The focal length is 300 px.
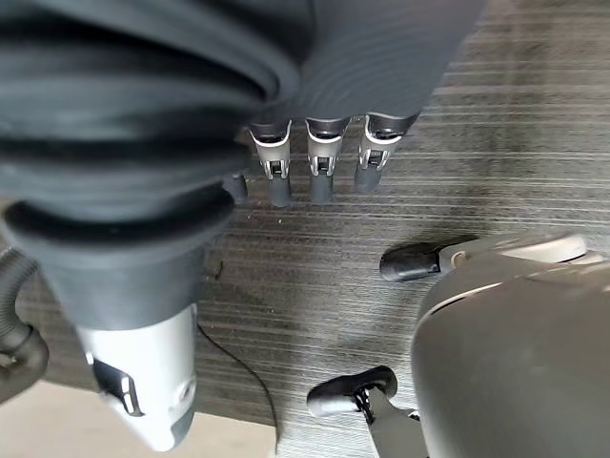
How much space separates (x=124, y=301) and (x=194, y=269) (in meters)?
0.016

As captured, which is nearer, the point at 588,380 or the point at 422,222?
the point at 588,380

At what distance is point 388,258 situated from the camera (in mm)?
598

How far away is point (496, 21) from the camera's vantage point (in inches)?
19.31

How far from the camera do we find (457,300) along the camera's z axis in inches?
7.95

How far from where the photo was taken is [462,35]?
69 millimetres

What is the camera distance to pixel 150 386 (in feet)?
0.274

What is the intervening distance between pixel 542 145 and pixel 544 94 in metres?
0.084

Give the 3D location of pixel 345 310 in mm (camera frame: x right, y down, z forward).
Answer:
(120, 143, 644)

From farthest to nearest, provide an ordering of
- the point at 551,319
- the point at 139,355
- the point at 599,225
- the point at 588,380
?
the point at 599,225 > the point at 551,319 > the point at 588,380 > the point at 139,355

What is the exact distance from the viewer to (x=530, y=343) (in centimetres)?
15.9

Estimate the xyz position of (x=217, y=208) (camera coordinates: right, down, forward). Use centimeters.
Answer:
(-1.5, -0.8, 6.4)

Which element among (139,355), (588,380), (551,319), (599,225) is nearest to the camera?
(139,355)

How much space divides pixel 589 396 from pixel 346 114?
151 mm

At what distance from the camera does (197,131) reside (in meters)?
0.053

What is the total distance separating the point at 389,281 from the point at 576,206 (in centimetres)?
36.1

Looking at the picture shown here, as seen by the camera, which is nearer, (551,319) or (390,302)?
(551,319)

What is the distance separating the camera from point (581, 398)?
0.122 metres

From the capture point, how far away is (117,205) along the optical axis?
0.049 meters

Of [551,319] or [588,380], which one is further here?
[551,319]

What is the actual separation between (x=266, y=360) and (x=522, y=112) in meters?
0.698

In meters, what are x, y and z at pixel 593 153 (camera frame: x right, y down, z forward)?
(0.536, -0.161, 0.522)

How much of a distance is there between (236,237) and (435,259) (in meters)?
0.396
